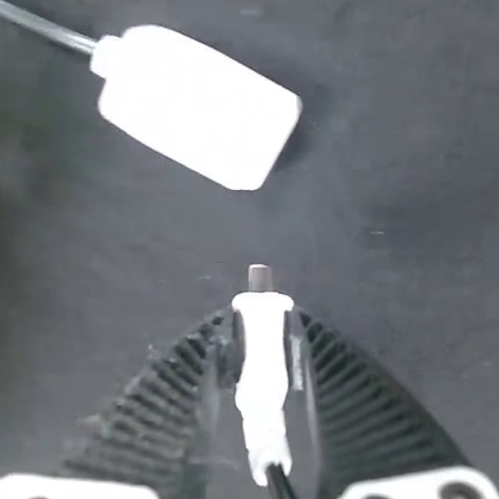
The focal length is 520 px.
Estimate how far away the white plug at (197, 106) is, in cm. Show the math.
Real size ≈ 6.4 cm
Edges: (94, 51), (280, 151)
Size in the image = √((280 − 94)² + (151 − 51)²) = 211 px
Distance from the camera = focal length × real size ÷ size in the image = 520 × 6.4 ÷ 211 = 15.8 cm
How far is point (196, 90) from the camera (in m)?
0.15
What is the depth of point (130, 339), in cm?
21.0
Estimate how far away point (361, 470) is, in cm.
8.3
